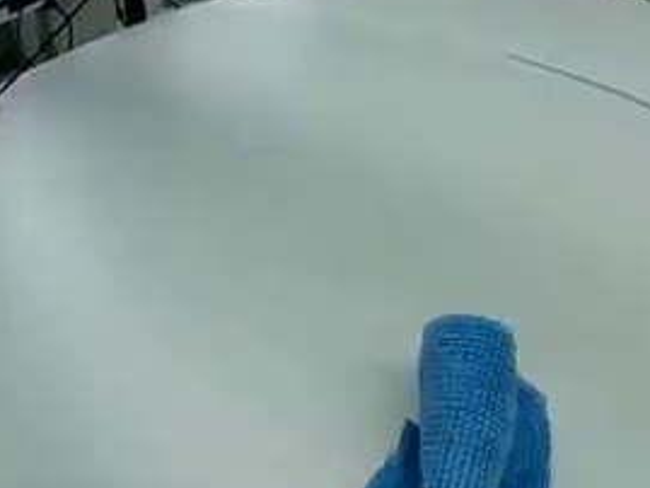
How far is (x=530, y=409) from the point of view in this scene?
0.12 metres

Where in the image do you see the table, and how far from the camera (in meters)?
[356,134], 0.296 meters

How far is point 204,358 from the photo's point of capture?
0.575 ft

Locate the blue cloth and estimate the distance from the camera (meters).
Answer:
(467, 397), 0.108 meters

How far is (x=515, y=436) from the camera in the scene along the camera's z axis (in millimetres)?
115

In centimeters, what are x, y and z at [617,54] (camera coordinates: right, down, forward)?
(29.0, -20.5, 43.7)

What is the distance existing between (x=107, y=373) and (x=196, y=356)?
0.04 metres

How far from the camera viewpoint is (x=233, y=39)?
48.4cm

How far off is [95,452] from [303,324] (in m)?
0.09

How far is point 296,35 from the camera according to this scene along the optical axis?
1.563 ft

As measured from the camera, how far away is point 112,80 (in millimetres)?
424

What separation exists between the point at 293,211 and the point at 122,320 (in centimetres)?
9.3

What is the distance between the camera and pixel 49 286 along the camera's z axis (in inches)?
8.40

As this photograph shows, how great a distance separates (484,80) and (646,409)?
0.29 meters

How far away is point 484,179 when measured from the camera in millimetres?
251

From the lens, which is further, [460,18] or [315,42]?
[460,18]

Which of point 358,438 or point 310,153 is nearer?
point 358,438

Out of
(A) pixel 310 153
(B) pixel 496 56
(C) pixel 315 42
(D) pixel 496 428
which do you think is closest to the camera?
(D) pixel 496 428

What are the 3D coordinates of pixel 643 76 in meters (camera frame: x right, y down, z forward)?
(0.287, -0.165, 0.388)
